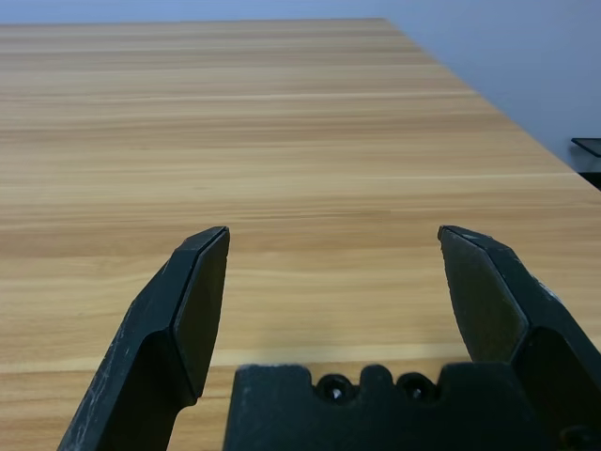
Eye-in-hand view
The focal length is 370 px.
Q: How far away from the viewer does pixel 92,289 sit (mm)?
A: 203 millimeters
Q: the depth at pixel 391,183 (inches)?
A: 11.7 inches
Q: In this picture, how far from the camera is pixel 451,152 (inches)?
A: 13.5 inches
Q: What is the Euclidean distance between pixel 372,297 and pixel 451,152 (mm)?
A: 207 millimeters
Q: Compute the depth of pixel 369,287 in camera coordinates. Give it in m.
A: 0.206 meters
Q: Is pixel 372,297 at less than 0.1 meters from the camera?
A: no
